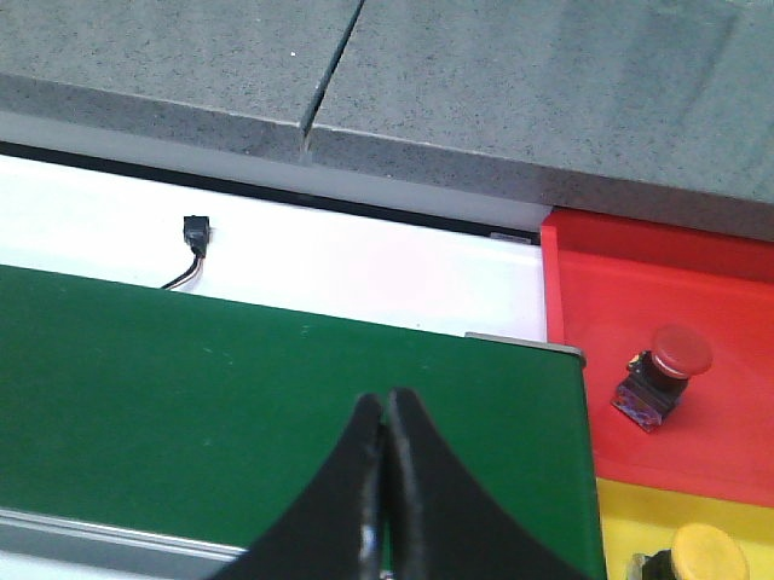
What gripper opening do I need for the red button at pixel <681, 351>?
About 3.7 centimeters.
